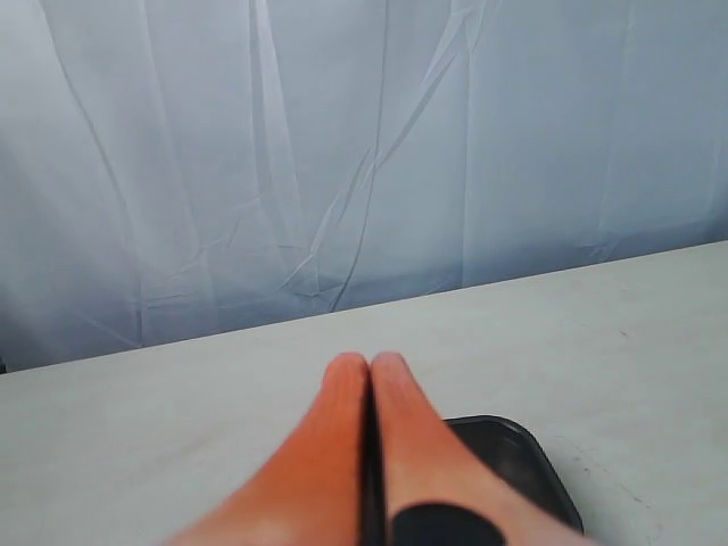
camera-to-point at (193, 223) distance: 76.3 centimeters
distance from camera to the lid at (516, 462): 50.2 centimeters
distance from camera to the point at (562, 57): 77.6 centimeters
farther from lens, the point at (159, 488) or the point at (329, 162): The point at (329, 162)
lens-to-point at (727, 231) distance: 102.1 centimeters
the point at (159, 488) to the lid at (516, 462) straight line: 34.0 centimeters
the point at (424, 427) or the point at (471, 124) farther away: The point at (471, 124)
